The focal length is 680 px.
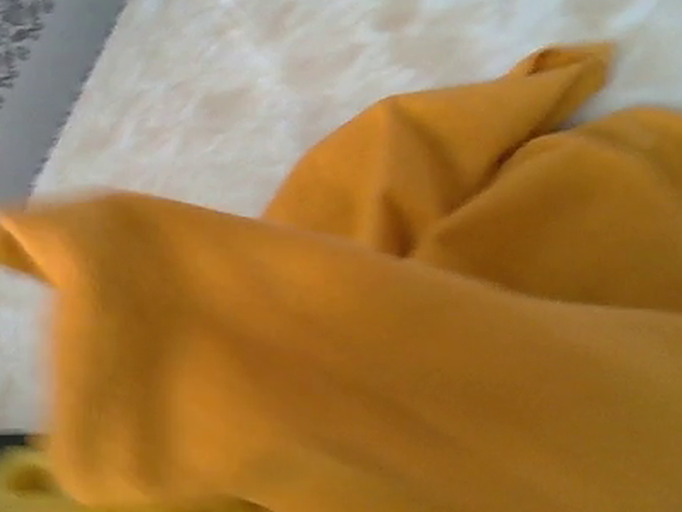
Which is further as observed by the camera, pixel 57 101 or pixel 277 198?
pixel 57 101

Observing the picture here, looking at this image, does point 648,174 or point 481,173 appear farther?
point 481,173

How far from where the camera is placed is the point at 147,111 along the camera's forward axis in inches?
23.08

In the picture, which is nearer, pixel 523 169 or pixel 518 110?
pixel 523 169

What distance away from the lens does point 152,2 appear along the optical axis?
2.189 ft

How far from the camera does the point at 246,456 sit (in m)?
0.133

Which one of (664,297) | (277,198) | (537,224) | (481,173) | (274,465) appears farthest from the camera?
(277,198)

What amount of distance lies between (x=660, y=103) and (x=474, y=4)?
0.145 metres

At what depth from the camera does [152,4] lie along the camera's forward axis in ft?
2.184

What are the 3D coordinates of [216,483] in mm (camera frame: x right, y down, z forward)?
(-25, 47, 132)

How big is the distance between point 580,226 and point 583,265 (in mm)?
16

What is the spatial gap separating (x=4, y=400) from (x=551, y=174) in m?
0.444

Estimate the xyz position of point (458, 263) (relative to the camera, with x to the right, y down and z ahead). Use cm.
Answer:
(4.9, 0.4, 29.0)

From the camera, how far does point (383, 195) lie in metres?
0.304

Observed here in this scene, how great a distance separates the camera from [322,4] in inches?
20.65

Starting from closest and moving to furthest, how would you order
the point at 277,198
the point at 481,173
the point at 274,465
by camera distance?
1. the point at 274,465
2. the point at 481,173
3. the point at 277,198

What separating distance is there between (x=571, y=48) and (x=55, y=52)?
56.2 cm

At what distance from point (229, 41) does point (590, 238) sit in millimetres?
383

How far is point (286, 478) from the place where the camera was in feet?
0.442

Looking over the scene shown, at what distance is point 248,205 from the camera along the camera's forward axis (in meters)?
0.465

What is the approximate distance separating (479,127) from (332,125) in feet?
0.505

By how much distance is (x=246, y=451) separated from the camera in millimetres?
133

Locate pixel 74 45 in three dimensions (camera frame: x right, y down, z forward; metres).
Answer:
(-0.293, -0.232, 0.733)
